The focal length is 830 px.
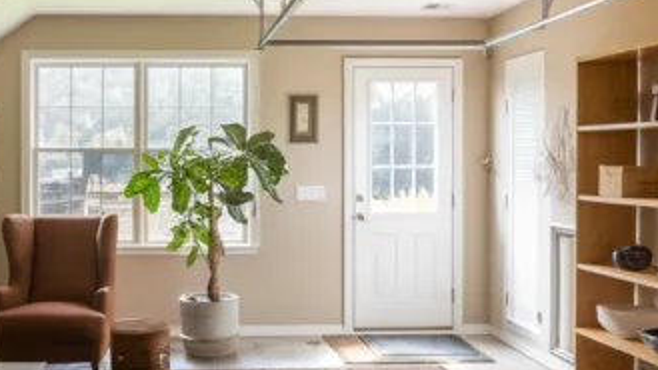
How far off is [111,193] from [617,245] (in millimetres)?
3656

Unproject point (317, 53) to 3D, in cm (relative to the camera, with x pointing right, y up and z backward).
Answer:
(-12, 105, -674)

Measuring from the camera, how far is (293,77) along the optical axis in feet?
22.0

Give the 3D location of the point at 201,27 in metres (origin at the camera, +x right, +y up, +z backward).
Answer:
(-1.03, 1.25, -6.59)

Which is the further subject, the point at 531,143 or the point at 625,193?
the point at 531,143

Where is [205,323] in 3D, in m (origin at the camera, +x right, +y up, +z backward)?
(-0.87, -0.97, -5.72)

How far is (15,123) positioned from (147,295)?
1712mm

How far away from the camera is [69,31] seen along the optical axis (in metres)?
6.38

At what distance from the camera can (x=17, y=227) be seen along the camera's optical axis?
5.47 metres

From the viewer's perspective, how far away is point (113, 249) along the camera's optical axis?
547cm

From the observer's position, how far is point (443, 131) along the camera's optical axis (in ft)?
22.7

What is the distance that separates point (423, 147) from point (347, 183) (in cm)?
69

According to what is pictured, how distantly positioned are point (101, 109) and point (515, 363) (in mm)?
3629

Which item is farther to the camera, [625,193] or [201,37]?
[201,37]

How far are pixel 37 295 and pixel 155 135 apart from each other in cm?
167

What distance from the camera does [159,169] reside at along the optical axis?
598 cm

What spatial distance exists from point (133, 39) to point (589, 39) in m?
3.28

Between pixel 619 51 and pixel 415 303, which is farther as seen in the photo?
pixel 415 303

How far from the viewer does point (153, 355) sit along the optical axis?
4717 millimetres

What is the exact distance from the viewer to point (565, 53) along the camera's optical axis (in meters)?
5.73

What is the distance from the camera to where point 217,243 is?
5932 millimetres
